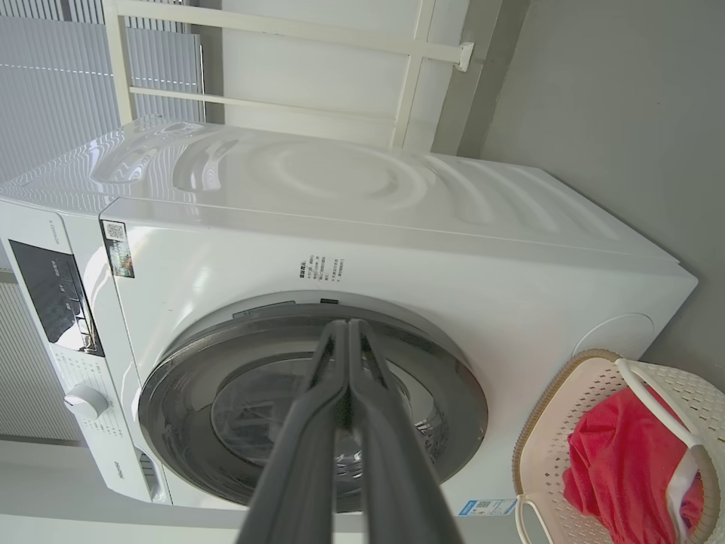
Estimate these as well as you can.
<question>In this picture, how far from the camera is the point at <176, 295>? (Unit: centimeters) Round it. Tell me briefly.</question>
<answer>The camera is separated from the point at <176, 295> by 42 cm.</answer>
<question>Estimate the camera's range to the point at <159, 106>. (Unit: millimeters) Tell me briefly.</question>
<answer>The camera sees the point at <159, 106> at a depth of 1016 mm.</answer>
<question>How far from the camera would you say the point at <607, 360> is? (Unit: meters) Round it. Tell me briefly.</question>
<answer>Relative to the camera, the point at <607, 360> sits at a depth of 0.48 m.</answer>
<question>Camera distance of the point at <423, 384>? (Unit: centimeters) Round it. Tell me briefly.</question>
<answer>The distance from the camera to the point at <423, 384> is 44 cm.</answer>
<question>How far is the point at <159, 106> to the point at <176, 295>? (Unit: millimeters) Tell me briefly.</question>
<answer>The point at <159, 106> and the point at <176, 295> are 844 mm apart.</answer>
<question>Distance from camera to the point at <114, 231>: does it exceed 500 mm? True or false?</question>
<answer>false</answer>
